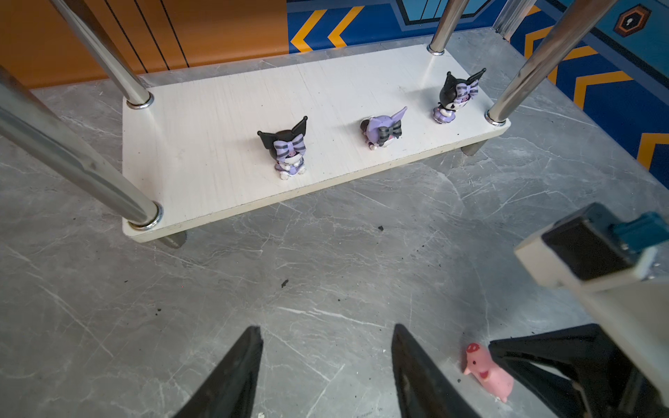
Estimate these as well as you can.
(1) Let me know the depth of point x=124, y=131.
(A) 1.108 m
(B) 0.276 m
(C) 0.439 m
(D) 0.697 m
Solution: B
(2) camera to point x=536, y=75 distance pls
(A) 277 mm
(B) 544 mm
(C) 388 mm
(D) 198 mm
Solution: A
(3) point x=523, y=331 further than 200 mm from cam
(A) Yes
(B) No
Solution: A
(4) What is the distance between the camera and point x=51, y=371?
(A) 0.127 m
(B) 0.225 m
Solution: B
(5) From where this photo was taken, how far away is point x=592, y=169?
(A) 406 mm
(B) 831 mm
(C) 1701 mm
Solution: A
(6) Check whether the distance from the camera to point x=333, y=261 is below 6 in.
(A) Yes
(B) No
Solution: B
